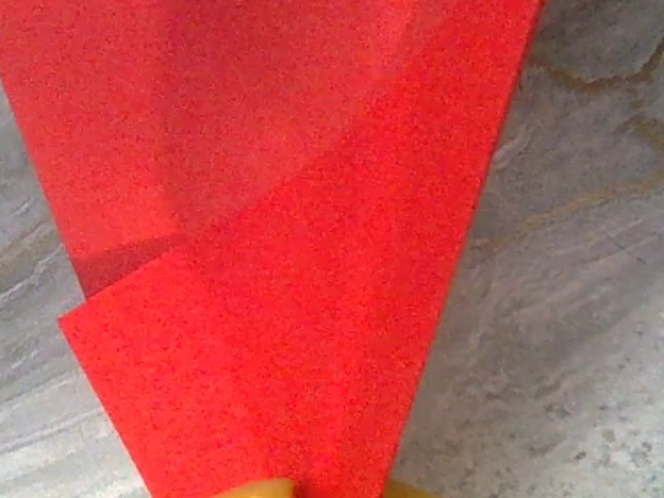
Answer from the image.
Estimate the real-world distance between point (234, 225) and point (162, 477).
Around 4.2 cm.
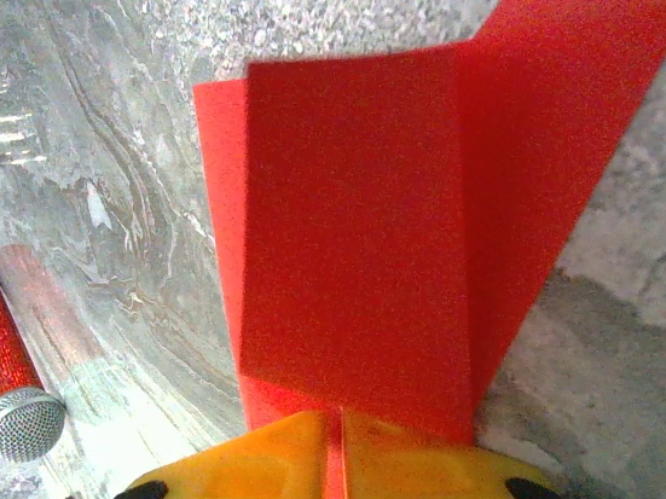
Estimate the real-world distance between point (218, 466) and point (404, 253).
Around 4.1 cm.
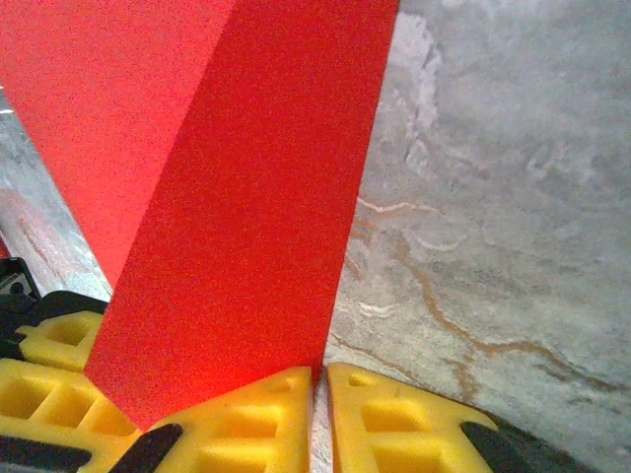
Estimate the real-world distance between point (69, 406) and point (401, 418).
Around 8.3 cm.
